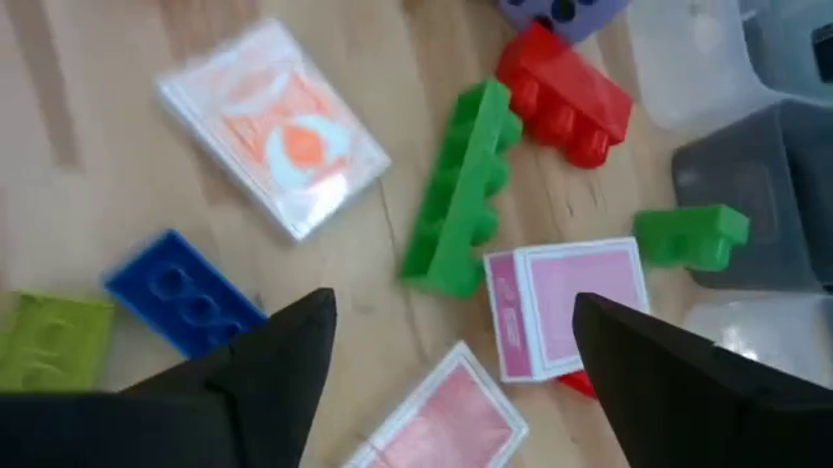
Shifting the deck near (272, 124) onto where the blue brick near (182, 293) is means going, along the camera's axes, 28 millimetres to the left, 76 millimetres down and 27 millimetres back.
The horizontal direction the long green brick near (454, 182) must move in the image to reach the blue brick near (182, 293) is left.
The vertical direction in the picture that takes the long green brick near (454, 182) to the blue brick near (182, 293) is down.
